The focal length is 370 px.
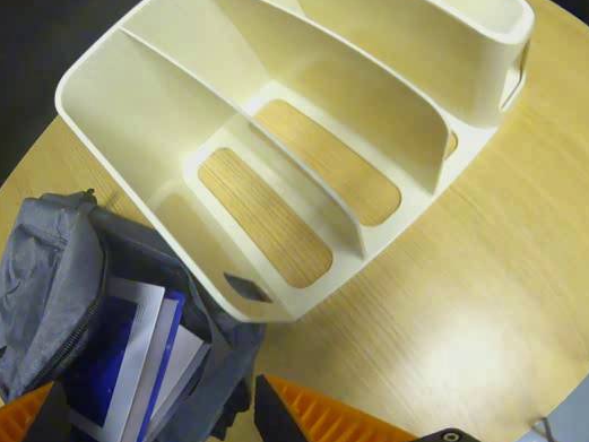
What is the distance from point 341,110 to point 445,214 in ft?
0.426

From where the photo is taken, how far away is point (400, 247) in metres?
0.295

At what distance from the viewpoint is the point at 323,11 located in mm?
303

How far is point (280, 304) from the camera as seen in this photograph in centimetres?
28.6

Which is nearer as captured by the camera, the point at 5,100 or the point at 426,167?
the point at 426,167

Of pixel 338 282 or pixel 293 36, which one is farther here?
pixel 338 282

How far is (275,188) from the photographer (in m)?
0.333

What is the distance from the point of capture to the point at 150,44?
217 millimetres

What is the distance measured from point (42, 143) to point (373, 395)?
618 millimetres

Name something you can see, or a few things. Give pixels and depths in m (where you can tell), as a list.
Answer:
- pale yellow wood-grain table (493, 278)
- schoolbag (41, 289)
- books (138, 369)
- bookshelf (301, 52): 0.250 m

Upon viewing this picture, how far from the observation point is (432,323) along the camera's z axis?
0.887 feet

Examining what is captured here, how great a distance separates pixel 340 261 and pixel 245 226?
9.4 cm

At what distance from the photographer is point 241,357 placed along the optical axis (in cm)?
26.2

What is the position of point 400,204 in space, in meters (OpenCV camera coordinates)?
(0.093, -0.017, 0.302)

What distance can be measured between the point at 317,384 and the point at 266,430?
168 millimetres

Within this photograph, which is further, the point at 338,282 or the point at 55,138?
the point at 55,138

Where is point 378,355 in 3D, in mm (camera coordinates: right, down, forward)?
(77, 117, 274)

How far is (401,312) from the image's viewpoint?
0.280 meters
